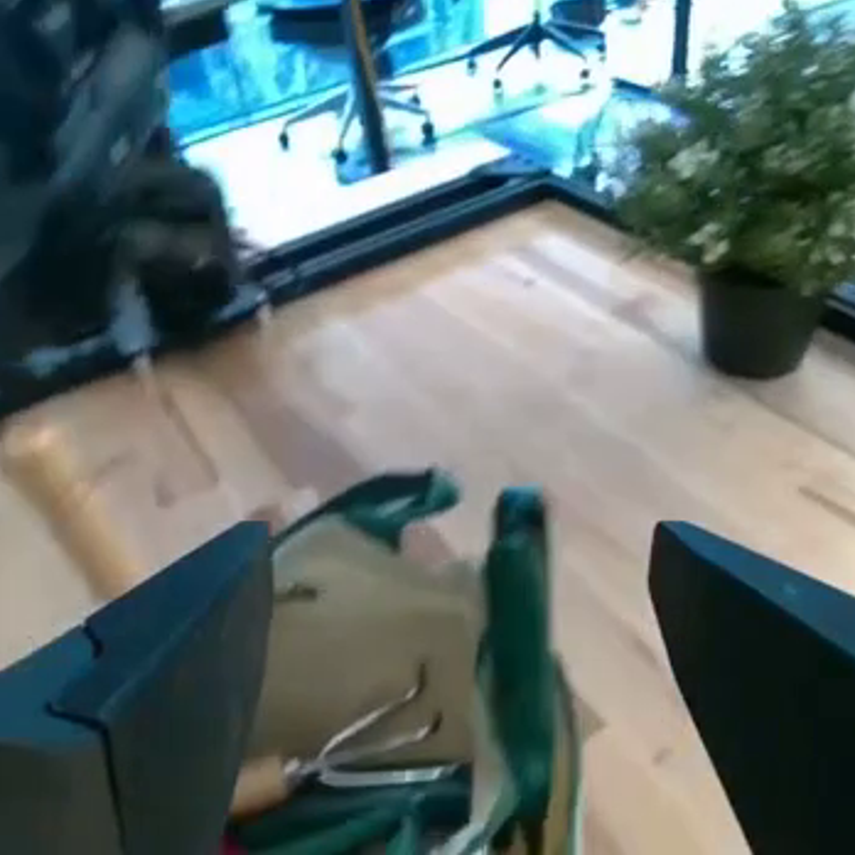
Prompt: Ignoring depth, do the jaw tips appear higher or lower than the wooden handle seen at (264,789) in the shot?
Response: higher

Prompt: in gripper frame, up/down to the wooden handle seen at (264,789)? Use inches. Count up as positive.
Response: -6.8

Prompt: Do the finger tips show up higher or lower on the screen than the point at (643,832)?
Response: higher

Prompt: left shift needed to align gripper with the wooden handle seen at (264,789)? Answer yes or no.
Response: yes

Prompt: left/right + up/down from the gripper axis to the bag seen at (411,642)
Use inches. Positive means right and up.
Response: -0.3, -4.9

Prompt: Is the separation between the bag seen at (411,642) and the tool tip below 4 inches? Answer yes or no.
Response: no

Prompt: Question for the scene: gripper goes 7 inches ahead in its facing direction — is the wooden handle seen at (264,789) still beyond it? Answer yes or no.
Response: no

